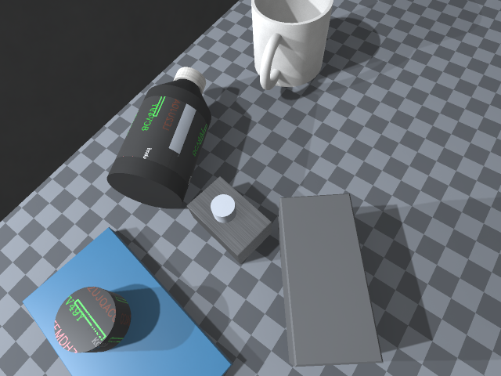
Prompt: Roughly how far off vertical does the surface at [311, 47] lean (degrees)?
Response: 0 degrees.

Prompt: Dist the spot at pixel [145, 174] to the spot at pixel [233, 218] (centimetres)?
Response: 7.5 centimetres.

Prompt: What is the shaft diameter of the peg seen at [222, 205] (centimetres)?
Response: 1.9 centimetres.

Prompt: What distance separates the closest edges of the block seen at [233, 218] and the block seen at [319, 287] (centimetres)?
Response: 0.6 centimetres.

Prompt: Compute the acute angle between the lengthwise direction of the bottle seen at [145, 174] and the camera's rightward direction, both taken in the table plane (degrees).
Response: 77 degrees.

